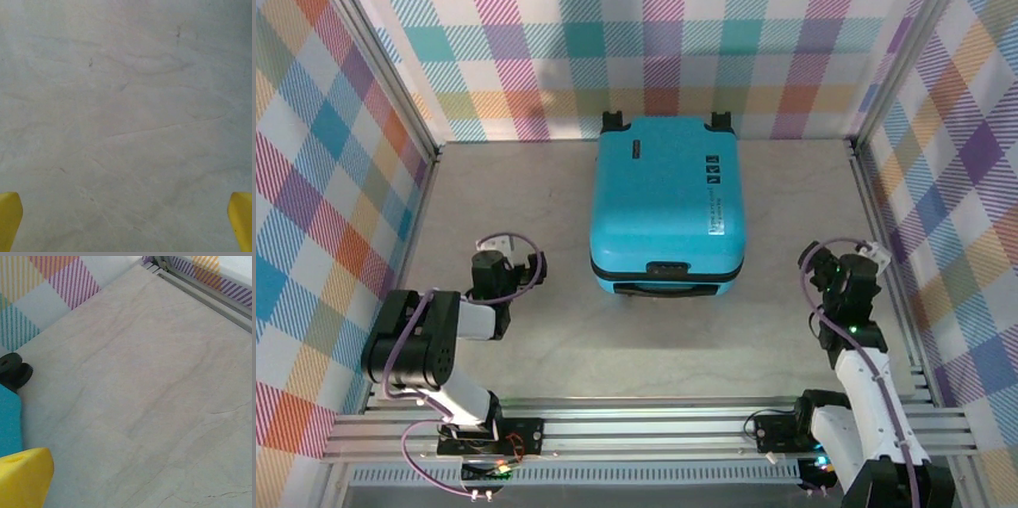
What is the current distance between the fingertips and the metal frame rail at (x=246, y=305) in cm? No need to be exact. 36 centimeters.
Find: distance between gripper tips and the black wheel at (x=10, y=370). Measure in cm. No need to be exact. 40 centimeters.
